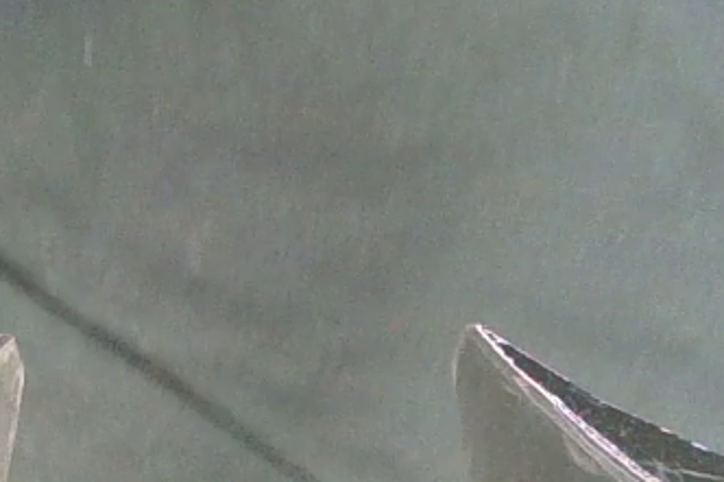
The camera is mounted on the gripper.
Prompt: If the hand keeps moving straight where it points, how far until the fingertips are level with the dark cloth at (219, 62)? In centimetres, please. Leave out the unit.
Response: 10.4

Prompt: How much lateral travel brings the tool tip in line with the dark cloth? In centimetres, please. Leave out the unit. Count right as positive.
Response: -0.5

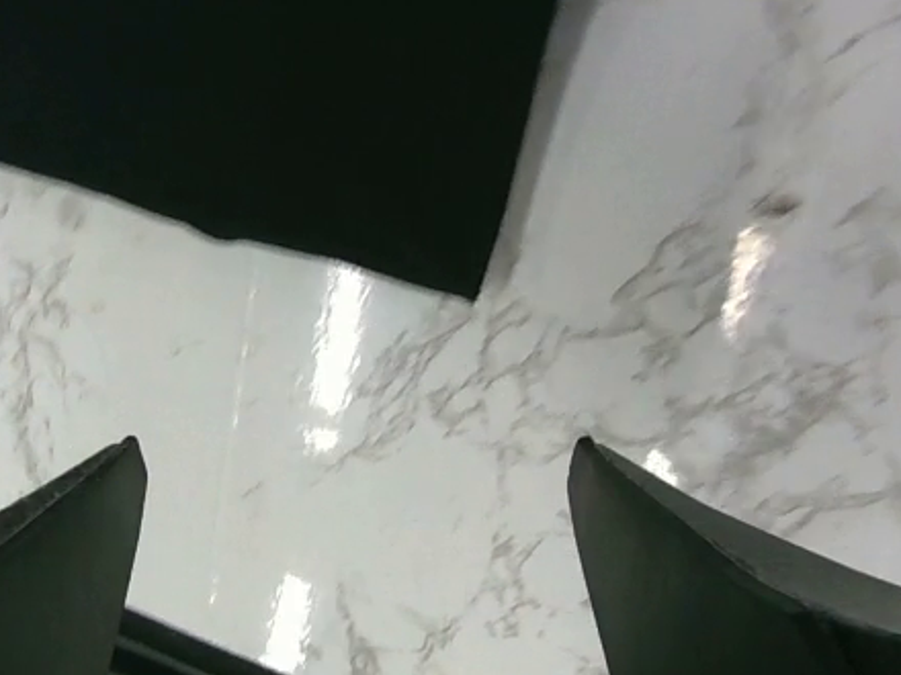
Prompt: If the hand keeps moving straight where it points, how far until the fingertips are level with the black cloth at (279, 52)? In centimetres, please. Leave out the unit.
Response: 16.0

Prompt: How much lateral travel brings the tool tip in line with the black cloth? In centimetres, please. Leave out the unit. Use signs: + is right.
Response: -2.4

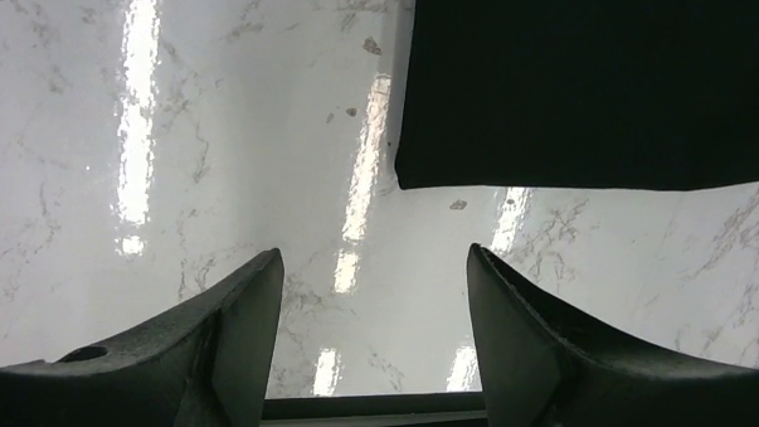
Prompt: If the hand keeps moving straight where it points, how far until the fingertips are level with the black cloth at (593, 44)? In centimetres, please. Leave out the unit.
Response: 15.5

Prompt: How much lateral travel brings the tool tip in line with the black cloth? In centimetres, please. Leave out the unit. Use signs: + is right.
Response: 12.0

